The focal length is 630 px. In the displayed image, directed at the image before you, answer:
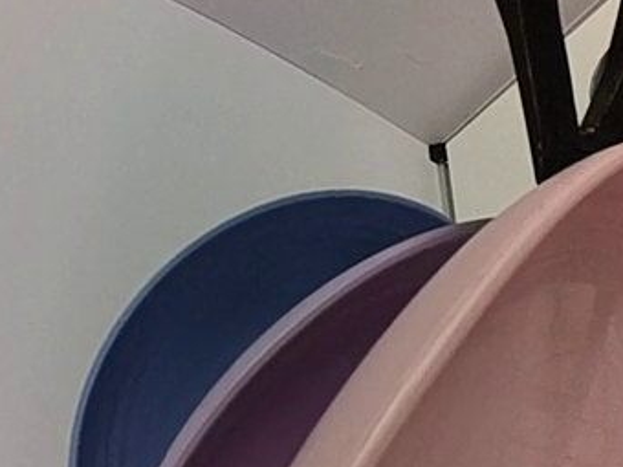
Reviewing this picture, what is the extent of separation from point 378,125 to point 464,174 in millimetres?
140

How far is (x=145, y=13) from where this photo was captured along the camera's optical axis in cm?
69.2

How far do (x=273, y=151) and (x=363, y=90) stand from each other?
0.672 feet

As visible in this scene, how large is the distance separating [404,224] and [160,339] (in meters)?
0.098

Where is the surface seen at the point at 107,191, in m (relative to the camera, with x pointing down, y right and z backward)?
(-0.038, -0.181, -0.532)

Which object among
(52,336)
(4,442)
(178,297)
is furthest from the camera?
(52,336)

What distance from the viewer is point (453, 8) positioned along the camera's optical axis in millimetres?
724

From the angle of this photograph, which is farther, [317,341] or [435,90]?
[435,90]

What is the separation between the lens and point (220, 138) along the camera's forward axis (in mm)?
651

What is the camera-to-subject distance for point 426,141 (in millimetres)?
886

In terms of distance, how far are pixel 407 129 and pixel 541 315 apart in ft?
2.558

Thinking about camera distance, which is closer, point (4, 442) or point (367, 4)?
point (4, 442)

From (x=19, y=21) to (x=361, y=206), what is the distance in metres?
0.523

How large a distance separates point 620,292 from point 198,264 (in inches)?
4.85

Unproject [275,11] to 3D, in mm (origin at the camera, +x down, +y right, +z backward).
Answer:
(-277, -42, -745)

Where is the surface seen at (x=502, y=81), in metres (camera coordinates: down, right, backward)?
(-0.203, 0.259, -0.797)

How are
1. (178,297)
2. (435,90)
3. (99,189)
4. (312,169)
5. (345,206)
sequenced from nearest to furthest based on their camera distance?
(178,297) < (345,206) < (99,189) < (312,169) < (435,90)

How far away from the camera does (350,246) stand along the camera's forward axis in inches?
8.90

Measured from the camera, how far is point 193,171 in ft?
1.982

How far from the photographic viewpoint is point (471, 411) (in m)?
0.106

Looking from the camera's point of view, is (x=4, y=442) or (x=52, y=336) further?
(x=52, y=336)

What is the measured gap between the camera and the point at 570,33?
689 mm

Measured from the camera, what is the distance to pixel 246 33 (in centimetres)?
77.3
